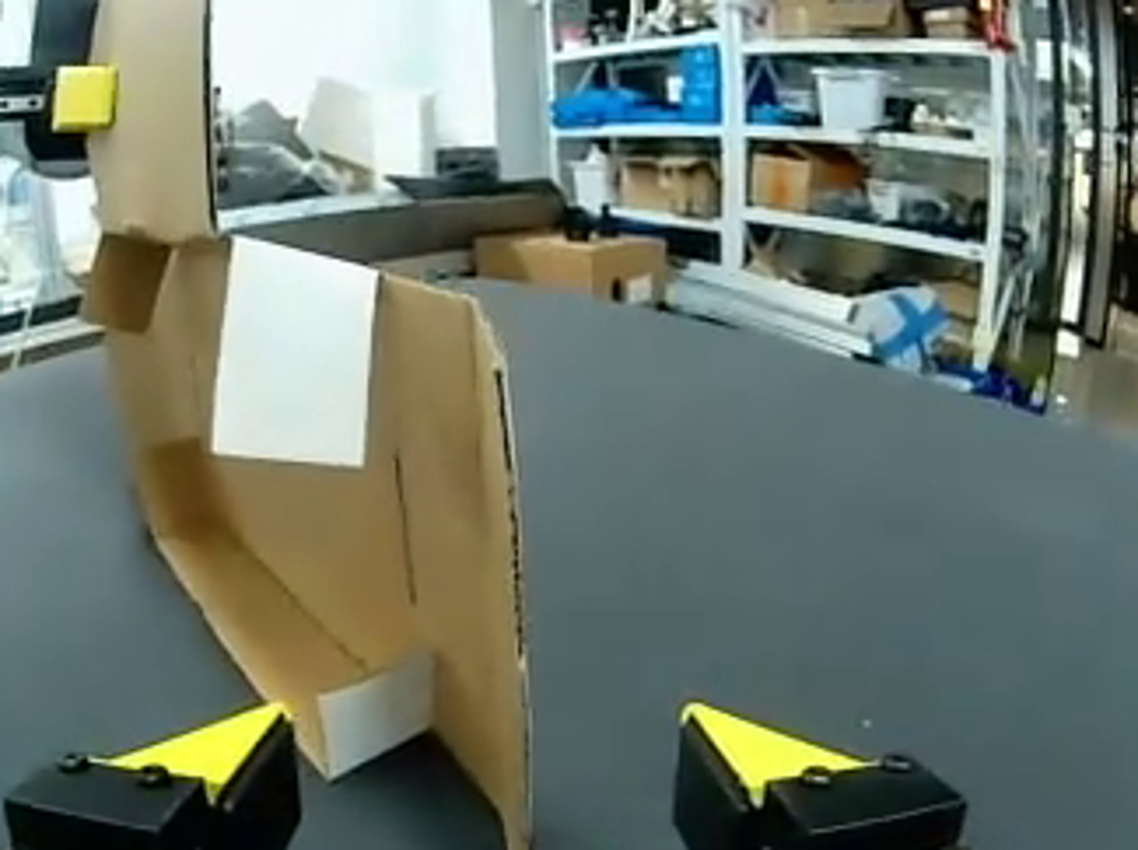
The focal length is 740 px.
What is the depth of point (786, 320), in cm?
249.3
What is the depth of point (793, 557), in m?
0.304
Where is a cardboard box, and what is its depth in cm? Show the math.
Location: (621, 271)
Endpoints: (477, 269), (667, 269)
Apparent size = 667 - 477 = 190 px
Real size ≈ 62.9 cm
Distance from the camera = focal length * real size / apparent size = 740 * 62.9 / 190 = 245.0 cm
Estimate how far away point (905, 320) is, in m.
2.122
